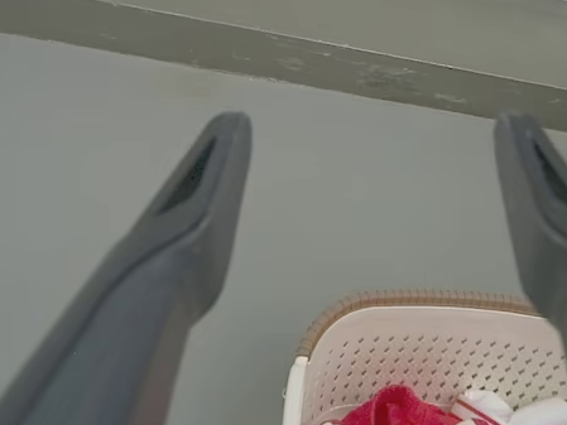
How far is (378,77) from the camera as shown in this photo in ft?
2.615

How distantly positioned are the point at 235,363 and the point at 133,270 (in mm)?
511

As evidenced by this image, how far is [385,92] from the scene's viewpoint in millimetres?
812

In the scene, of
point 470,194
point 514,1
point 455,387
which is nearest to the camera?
point 455,387

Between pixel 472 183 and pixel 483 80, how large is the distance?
5.80 inches

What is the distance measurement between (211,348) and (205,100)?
32.6cm

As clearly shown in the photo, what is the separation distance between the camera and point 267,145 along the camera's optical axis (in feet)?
2.429

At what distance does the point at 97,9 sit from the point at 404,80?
402 mm

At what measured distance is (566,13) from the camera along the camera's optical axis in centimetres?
92.1

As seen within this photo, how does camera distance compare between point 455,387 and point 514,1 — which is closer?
point 455,387

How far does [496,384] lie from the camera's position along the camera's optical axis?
54.9 cm

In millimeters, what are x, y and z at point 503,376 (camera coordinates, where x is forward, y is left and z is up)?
(540, -188, -139)

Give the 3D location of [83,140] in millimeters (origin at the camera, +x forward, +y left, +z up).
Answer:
(711, 221, 82)

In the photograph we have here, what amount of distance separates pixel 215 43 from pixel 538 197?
29.18 inches

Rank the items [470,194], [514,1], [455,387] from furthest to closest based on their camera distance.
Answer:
[514,1] → [470,194] → [455,387]

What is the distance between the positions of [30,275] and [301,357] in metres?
0.298

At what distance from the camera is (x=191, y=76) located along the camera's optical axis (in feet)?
2.631

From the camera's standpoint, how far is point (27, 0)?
76.5 cm

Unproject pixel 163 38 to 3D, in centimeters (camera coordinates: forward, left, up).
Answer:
(78.6, 15.4, 22.4)

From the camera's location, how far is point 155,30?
779 mm

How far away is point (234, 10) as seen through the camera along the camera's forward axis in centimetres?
78.6
